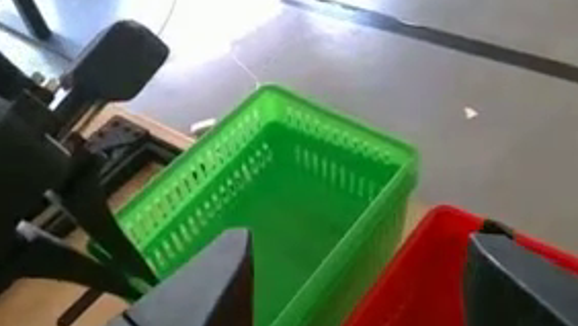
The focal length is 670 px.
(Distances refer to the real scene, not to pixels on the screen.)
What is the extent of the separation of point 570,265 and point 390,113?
6.025 feet

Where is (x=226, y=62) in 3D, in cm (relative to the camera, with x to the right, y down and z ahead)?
(-23.5, -38.1, 251.1)

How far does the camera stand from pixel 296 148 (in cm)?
48.4

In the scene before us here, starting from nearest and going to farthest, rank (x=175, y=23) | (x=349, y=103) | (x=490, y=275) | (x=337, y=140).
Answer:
(x=490, y=275)
(x=337, y=140)
(x=349, y=103)
(x=175, y=23)

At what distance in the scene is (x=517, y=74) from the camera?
213.2 cm

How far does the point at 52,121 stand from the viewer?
0.285m

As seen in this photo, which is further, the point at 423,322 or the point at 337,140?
the point at 337,140

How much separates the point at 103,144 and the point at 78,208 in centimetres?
46.9

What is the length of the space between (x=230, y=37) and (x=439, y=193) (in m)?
1.166

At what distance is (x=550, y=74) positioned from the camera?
6.888 feet

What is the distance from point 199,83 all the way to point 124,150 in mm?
1709

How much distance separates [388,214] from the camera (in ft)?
1.331

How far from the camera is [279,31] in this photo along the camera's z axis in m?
2.591

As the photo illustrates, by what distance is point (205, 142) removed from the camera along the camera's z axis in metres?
0.443

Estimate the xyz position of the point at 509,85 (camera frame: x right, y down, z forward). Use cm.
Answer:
(70.3, -24.9, 209.9)

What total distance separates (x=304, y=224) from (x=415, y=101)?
1746 millimetres

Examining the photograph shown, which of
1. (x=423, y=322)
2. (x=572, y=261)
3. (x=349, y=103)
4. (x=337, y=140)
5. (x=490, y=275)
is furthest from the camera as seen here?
(x=349, y=103)

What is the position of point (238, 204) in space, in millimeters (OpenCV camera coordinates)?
(-35, 28, 464)

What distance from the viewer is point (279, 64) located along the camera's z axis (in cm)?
243.4

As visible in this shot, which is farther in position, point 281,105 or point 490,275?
point 281,105

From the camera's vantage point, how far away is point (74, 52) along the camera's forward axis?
2.767m

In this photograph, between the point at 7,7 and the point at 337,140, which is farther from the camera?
the point at 7,7

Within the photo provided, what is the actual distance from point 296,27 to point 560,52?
982 mm
